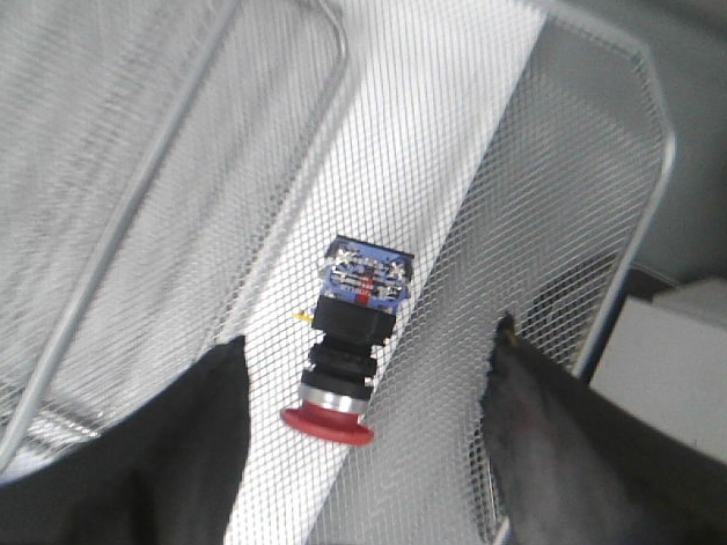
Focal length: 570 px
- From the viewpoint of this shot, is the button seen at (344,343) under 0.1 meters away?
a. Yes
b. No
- b.
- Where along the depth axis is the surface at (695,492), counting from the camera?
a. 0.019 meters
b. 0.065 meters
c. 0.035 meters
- b.
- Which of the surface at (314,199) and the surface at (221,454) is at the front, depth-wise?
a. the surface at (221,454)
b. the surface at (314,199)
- a.
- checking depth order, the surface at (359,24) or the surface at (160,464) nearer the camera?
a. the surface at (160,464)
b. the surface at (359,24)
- a.
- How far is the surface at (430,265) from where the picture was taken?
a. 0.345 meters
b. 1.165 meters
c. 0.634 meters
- a.
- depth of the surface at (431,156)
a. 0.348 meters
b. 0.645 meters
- a.
